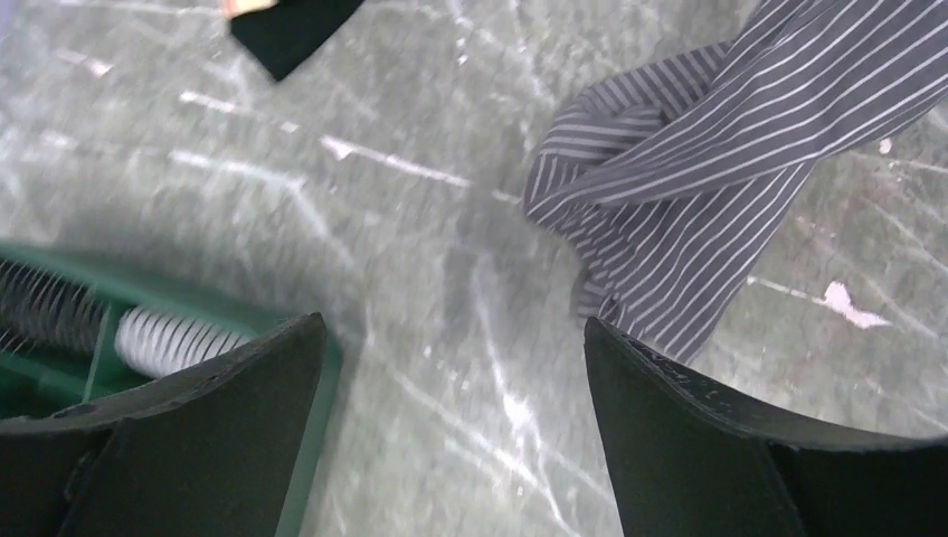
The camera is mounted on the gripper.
Straight-line range from the fingertips to the green plastic compartment tray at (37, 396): 36 centimetres.
Ignoring sideways offset, the black garment at (281, 33) is ahead of the fingertips along the gripper's pointing direction by 22 centimetres.
The navy striped garment at (685, 144) is located 13 centimetres from the end effector's fingertips.
Relative to my fingers, the black garment at (281, 33) is on my left.
